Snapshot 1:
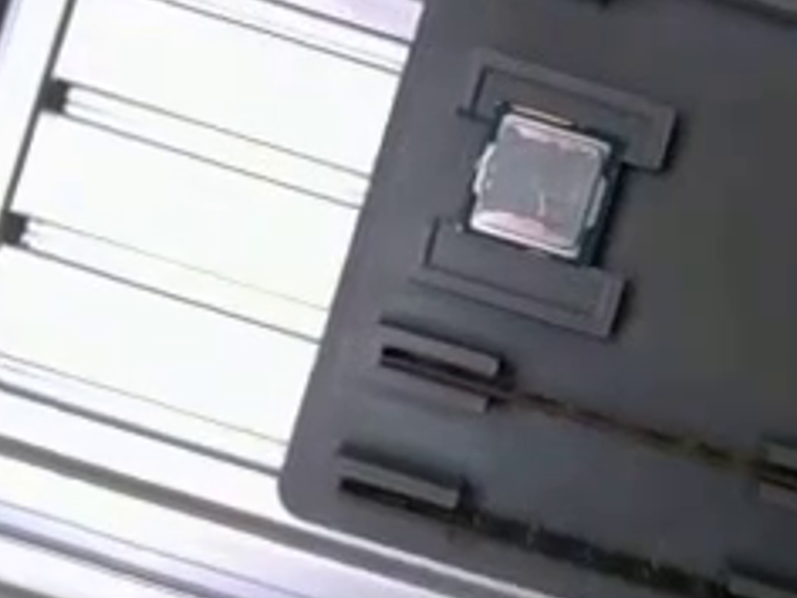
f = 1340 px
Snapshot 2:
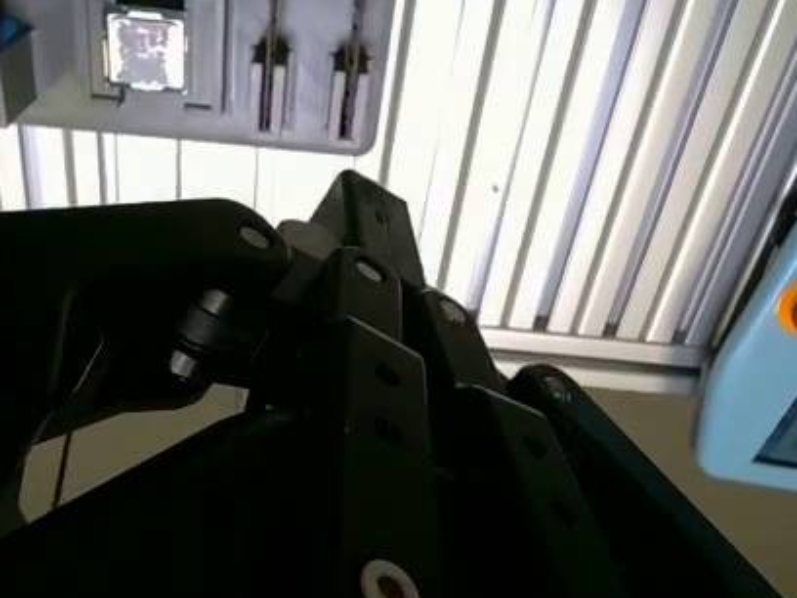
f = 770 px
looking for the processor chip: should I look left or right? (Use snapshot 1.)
right
